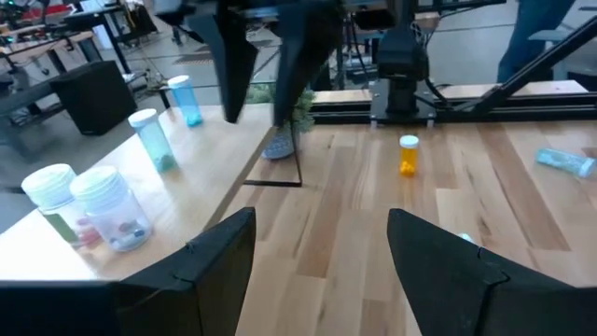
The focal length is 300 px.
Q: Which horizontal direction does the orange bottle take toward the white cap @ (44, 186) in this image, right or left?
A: left
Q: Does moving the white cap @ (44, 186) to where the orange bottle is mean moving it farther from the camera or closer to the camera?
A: farther
